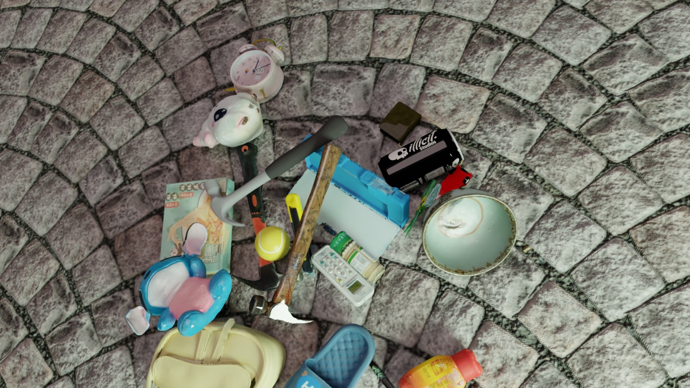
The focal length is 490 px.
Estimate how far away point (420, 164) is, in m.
0.896
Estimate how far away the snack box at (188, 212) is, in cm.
101.0
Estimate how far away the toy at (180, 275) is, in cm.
90.0
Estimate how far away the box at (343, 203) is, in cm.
94.9
